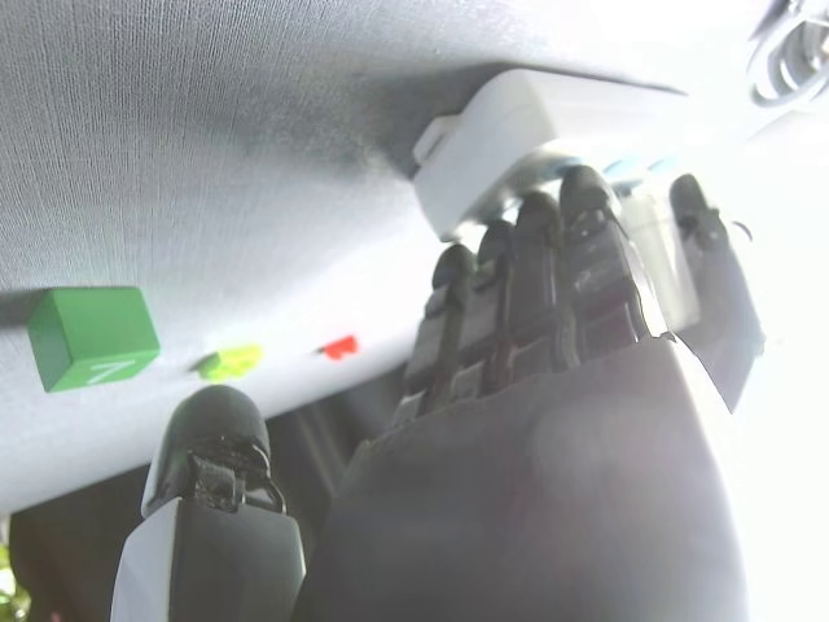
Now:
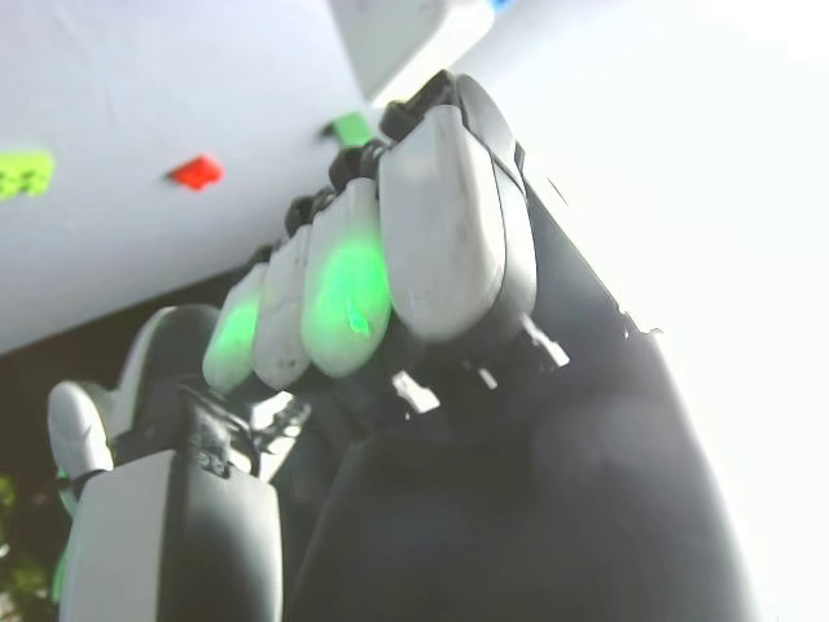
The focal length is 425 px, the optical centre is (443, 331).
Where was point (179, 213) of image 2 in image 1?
[303, 372]
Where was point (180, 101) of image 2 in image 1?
[370, 305]
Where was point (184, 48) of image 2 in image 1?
[401, 277]
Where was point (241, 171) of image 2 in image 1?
[368, 341]
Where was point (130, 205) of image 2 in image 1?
[276, 371]
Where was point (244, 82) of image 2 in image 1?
[417, 290]
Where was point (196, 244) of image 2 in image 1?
[293, 391]
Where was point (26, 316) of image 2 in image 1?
[125, 457]
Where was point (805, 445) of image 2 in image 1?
out of view
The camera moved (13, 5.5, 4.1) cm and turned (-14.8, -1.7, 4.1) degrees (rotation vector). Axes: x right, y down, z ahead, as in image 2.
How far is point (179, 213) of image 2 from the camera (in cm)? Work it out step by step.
In image 1: (303, 372)
Lens distortion: small
Without the rotation = (303, 372) rotated by (14.8, 1.7, -4.1) degrees = (315, 271)
Shift in x = 315 − 179 = 136 px
Pixels from centre = 315 − 443 = -128 px
Depth = (focal length × move right − pixels from centre × move ahead) / shift = (425 × 13 − (-128) × 4.1) / 136 = (5525 − (-524.8)) / 136 = 6049.8 / 136 = 44.5 cm
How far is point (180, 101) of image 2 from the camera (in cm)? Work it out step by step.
In image 1: (370, 305)
Lens distortion: small
Without the rotation = (370, 305) rotated by (14.8, 1.7, -4.1) degrees = (374, 196)
Shift in x = 374 − 180 = 194 px
Pixels from centre = 374 − 443 = -69 px
Depth = (focal length × move right − pixels from centre × move ahead) / shift = (425 × 13 − (-69) × 4.1) / 194 = (5525 − (-282.9)) / 194 = 5807.9 / 194 = 29.9 cm
